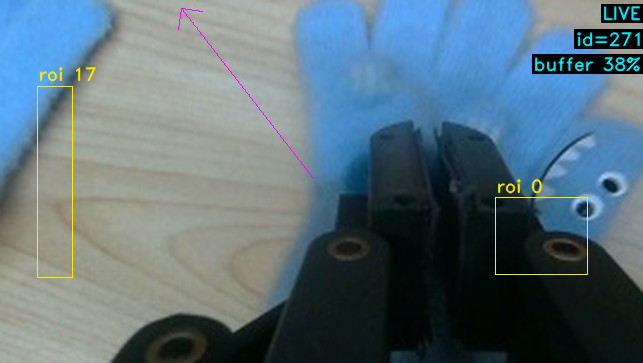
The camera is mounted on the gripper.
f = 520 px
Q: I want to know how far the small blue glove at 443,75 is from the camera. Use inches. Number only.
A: 4.2
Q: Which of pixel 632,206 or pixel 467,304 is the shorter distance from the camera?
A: pixel 467,304
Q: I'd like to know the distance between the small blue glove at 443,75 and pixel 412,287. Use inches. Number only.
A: 1.9
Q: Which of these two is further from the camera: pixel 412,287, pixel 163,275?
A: pixel 163,275
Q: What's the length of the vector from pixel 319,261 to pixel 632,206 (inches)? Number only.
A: 3.1
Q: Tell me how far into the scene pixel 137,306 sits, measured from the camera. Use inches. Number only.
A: 4.8
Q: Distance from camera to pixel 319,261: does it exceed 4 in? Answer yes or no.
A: No
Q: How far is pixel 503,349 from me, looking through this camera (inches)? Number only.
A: 3.0
